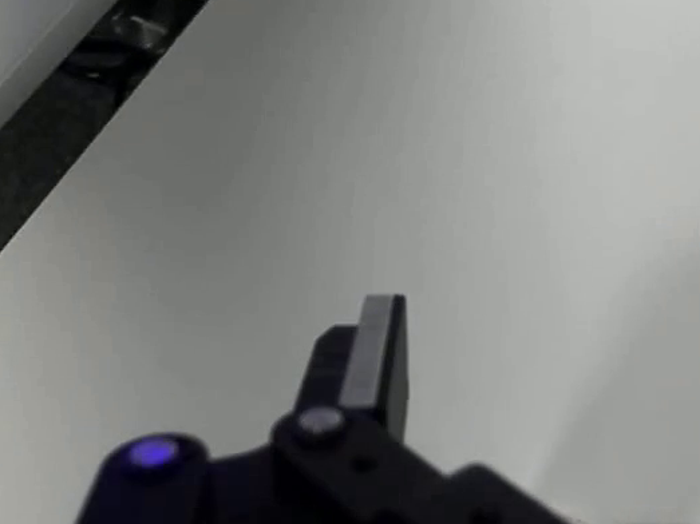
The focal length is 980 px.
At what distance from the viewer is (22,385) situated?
19.17 inches

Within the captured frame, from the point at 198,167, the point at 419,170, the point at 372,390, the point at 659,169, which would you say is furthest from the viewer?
the point at 198,167

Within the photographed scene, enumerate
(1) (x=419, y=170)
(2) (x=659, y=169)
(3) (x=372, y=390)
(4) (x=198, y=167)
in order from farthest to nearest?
(4) (x=198, y=167) > (1) (x=419, y=170) > (2) (x=659, y=169) > (3) (x=372, y=390)

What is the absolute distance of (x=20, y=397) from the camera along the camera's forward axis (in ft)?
1.598

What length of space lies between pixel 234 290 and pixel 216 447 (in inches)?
2.80

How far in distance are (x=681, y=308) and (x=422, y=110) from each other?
0.453 feet

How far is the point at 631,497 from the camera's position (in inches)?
15.56

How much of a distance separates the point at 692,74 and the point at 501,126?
0.269ft

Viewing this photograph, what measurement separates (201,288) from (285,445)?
0.348m

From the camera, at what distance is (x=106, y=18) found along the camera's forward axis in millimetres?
489

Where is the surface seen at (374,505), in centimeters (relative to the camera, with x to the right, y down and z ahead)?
(0.3, 2.5, 10.0)

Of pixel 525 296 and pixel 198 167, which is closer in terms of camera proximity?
pixel 525 296

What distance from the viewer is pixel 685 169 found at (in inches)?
15.12

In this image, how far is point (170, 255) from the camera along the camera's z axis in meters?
0.460

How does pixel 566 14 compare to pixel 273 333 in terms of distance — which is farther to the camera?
pixel 273 333

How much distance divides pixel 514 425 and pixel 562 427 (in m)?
0.020

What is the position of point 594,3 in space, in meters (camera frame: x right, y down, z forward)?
(0.102, -0.108, 0.394)

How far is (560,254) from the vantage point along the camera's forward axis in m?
0.402

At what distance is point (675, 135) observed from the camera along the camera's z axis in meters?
0.385

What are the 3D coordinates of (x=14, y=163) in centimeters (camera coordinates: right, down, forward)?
(-45.8, -13.8, 142.7)

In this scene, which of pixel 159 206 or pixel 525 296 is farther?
pixel 159 206

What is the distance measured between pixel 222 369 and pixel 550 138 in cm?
18.0

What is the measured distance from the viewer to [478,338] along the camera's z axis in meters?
0.415
